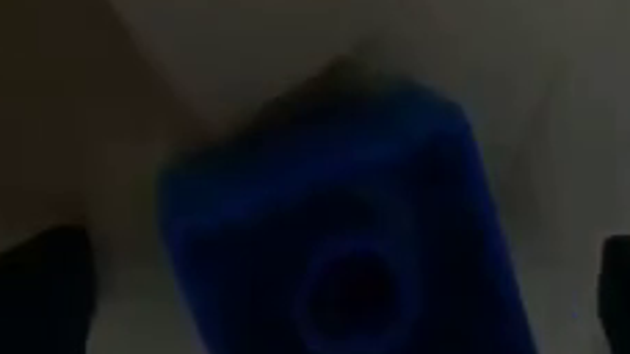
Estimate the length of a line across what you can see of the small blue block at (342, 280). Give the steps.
Actual size ≈ 3.4 cm
Edge pixels: (201, 334), (495, 223)
Size in pixels = √((495 - 201)² + (334 - 223)²) = 314 px
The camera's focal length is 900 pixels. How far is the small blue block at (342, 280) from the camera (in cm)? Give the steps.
Distance = focal length · actual size / size in pixels = 900 · 3.4 / 314 = 9.7 cm
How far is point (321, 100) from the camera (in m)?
0.11
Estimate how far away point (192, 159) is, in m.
0.11
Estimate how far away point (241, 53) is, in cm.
10.4
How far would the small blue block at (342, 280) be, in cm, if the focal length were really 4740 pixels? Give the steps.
Distance = focal length · actual size / size in pixels = 4740 · 3.4 / 314 = 51.3 cm
